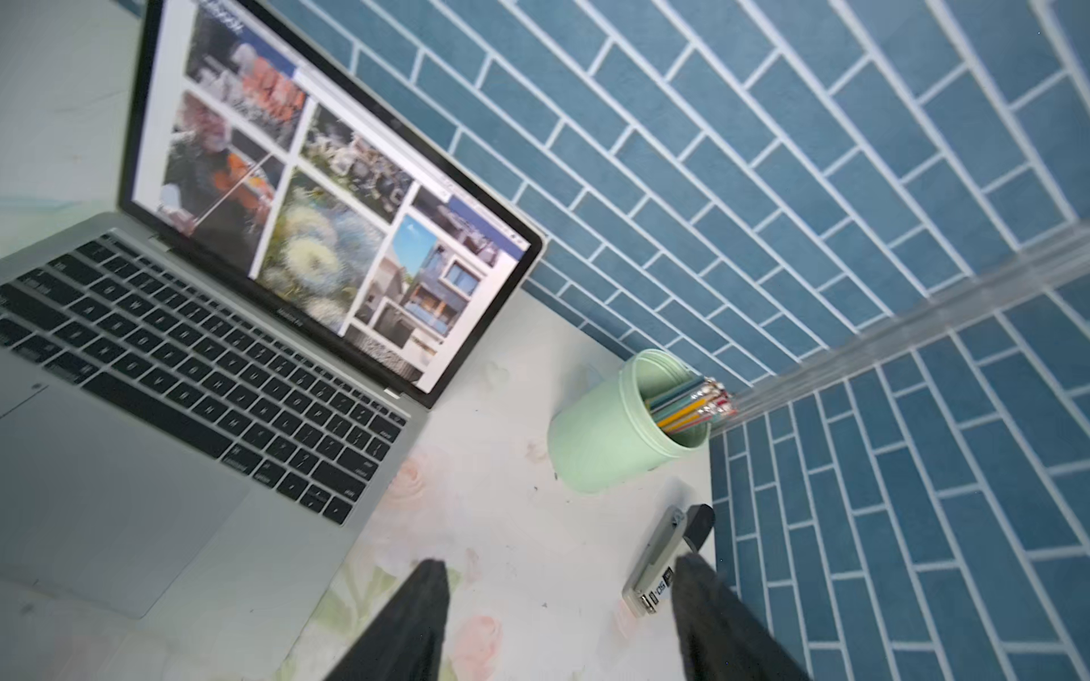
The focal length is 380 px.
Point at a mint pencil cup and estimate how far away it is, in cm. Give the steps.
Location: (607, 441)
Edges: (607, 379), (641, 472)
Apparent span = sqrt((641 - 607)**2 + (472 - 379)**2) = 99 px
Physical span ~ 9.8 cm
Distance from the camera = focal length * physical span / apparent span = 380 * 9.8 / 99 = 37.6 cm
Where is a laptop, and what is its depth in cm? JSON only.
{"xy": [240, 332], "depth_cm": 33.7}
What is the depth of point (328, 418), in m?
0.35
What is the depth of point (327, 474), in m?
0.33
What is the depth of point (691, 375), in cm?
43.0
